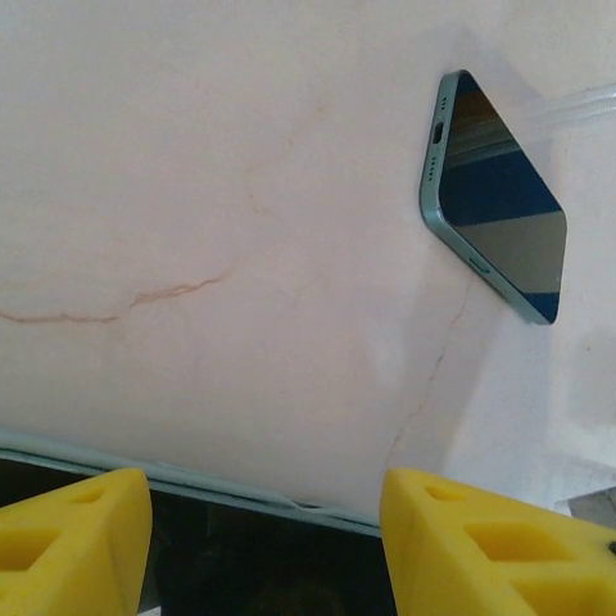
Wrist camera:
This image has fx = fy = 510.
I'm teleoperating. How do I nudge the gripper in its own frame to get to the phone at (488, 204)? 102 millimetres to the right, 16 millimetres up and 153 millimetres forward.
